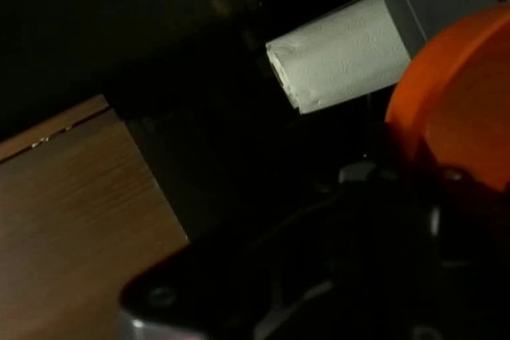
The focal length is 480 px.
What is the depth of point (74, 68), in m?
1.55
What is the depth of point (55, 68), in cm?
153.5
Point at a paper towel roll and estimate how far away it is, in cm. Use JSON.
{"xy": [339, 57], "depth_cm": 71.5}
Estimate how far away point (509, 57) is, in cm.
18.7
